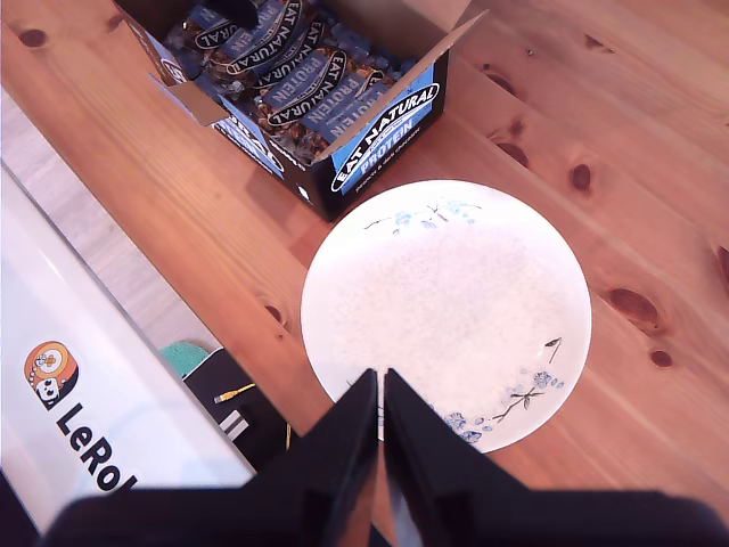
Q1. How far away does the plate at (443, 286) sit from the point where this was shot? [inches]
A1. 15.1 inches.

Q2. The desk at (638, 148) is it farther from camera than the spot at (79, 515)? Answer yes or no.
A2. yes

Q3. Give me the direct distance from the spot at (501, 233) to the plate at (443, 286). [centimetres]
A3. I'd say 6.0 centimetres.

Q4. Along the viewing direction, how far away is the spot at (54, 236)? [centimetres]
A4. Close to 42.7 centimetres.

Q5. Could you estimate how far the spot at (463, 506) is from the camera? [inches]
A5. Roughly 2.3 inches from the viewpoint.

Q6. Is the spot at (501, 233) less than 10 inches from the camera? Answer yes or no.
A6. no

